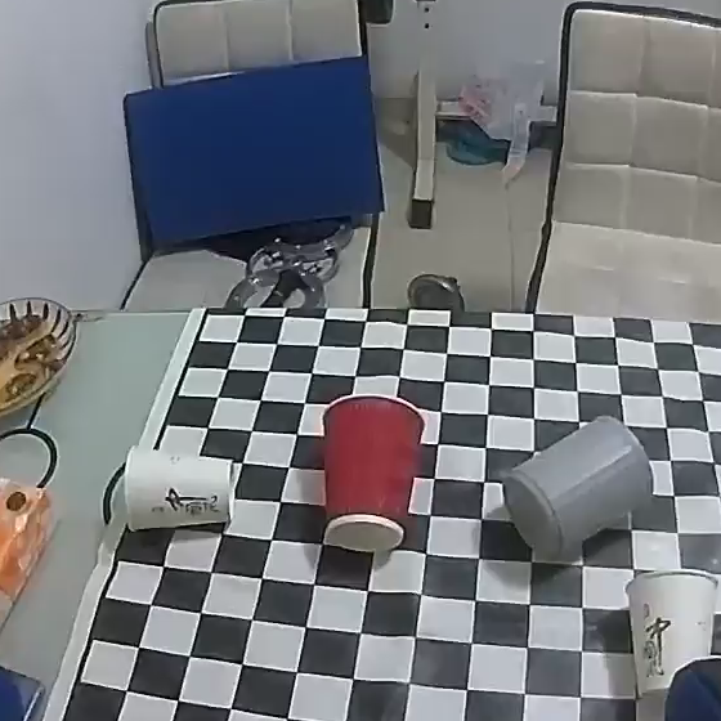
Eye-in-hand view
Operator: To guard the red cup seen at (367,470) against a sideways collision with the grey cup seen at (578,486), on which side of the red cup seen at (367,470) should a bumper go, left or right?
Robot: right
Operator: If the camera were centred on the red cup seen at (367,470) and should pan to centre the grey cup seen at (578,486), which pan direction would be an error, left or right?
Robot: left
